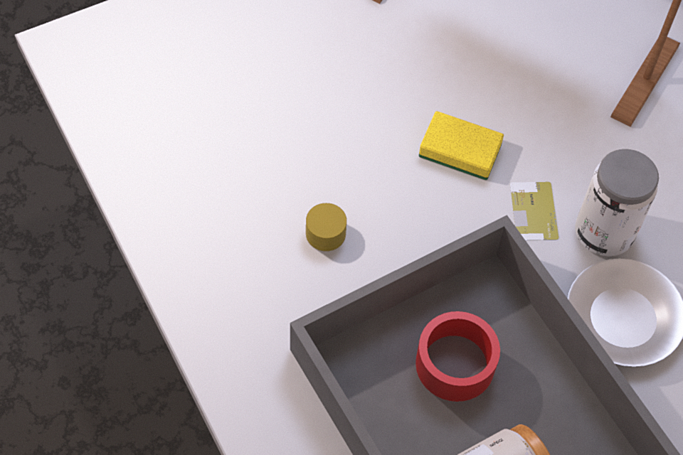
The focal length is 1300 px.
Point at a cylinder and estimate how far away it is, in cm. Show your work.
Pixel: (326, 227)
Edges: (326, 202), (326, 251)
Size in the image = 251 - 202 = 49 px
True size: about 6.0 cm
Depth = focal length * true size / size in the image = 1300 * 6.0 / 49 = 159.2 cm
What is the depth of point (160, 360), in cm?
251.1
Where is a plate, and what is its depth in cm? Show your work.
Pixel: (629, 310)
Edges: (599, 261), (667, 355)
Size in the image = sqrt((667 - 599)^2 + (355 - 261)^2) = 116 px
True size: about 14.2 cm
Depth = focal length * true size / size in the image = 1300 * 14.2 / 116 = 159.1 cm
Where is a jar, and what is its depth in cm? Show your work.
Pixel: (617, 202)
Edges: (587, 190), (646, 214)
Size in the image = sqrt((646 - 587)^2 + (214 - 190)^2) = 64 px
True size: about 7.5 cm
Depth = focal length * true size / size in the image = 1300 * 7.5 / 64 = 152.3 cm
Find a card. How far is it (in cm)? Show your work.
Pixel: (534, 210)
Edges: (514, 213), (554, 208)
Size in the image = sqrt((554 - 514)^2 + (213 - 208)^2) = 40 px
True size: about 5.3 cm
Depth = focal length * true size / size in the image = 1300 * 5.3 / 40 = 172.2 cm
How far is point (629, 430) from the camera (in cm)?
149.1
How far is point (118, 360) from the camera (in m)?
2.508
